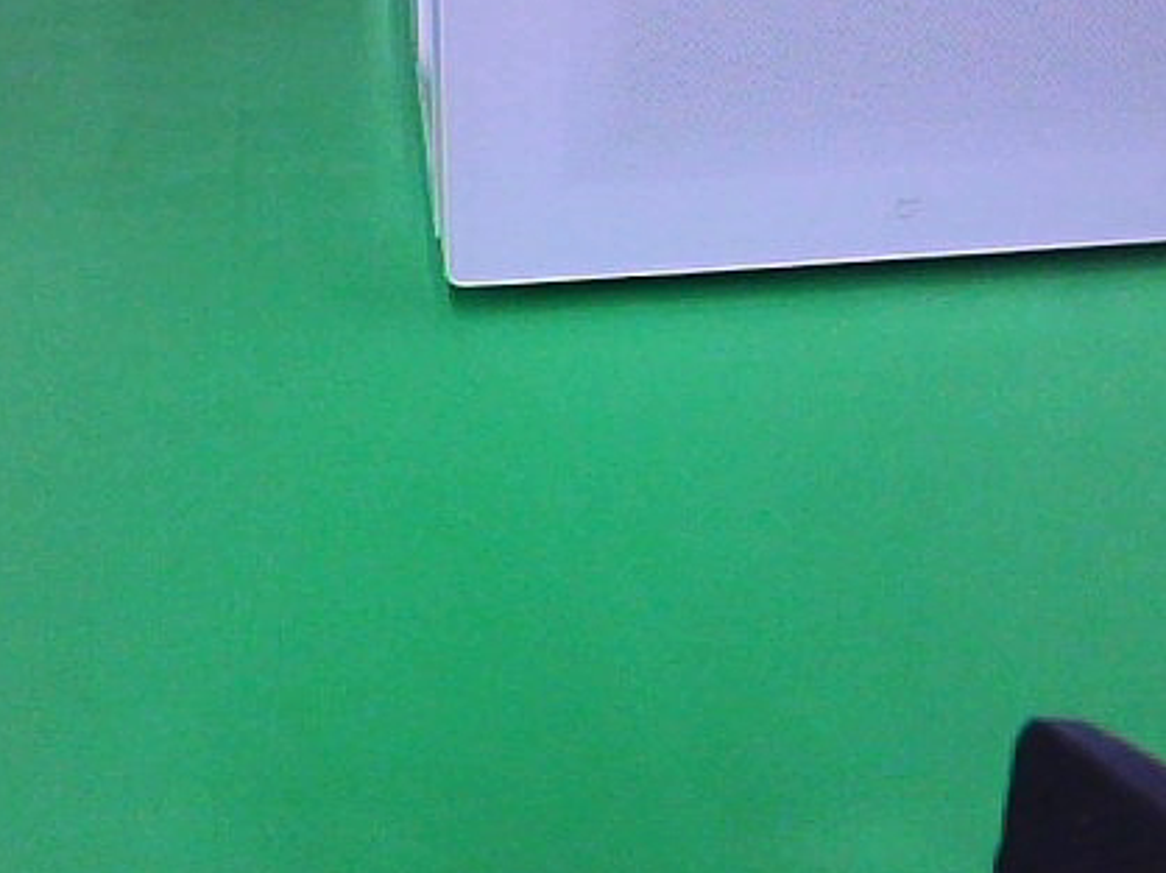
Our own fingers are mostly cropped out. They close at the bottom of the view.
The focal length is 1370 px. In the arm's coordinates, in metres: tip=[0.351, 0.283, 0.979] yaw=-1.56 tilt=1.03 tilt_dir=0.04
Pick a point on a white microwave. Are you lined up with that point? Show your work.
White microwave: pixel (877, 57)
Going straight down, the gripper lands: below the picture
Offset right in the picture ~ 0.138 m
Offset up in the picture ~ 0.346 m
Picture right, in the arm's axes = (cos(yaw), sin(yaw)) = (cos(-1.56), sin(-1.56)) = (0.011, -1.000)
Picture up, in the arm's axes = (-sin(yaw), cos(yaw)) = (1.000, 0.011)
Move = offset right * picture right + offset up * picture up = 0.138 * (0.011, -1.000) + 0.346 * (1.000, 0.011) = (0.348, -0.134) m
Target = tip + move = (0.351, 0.283) + (0.348, -0.134) = (0.699, 0.149) m
Length of the move = sqrt(0.348**2 + (-0.134)**2) = 0.373 m
Lined up (within 0.02 m)? 0.373 >= 0.02, so no
